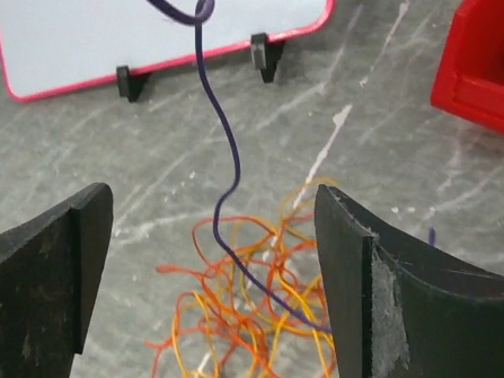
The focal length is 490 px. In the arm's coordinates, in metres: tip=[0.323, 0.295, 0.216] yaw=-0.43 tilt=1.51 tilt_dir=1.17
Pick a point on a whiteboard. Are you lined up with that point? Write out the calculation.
Whiteboard: pixel (115, 5)
Spot straight below the gripper: (355, 349)
Offset right in the picture ≈ -0.178 m
Offset up in the picture ≈ 0.326 m
Picture right, in the arm's axes = (cos(yaw), sin(yaw)) = (cos(-0.43), sin(-0.43)) = (0.909, -0.417)
Picture up, in the arm's axes = (-sin(yaw), cos(yaw)) = (0.417, 0.909)
Move = offset right · picture right + offset up · picture up = -0.178 · (0.909, -0.417) + 0.326 · (0.417, 0.909) = (-0.026, 0.371) m
Target = tip + move = (0.323, 0.295) + (-0.026, 0.371) = (0.297, 0.666) m
Distance to move = √((-0.026)² + 0.371²) = 0.372 m
Lined up (within 0.02 m)? 0.372 ≥ 0.02, so no
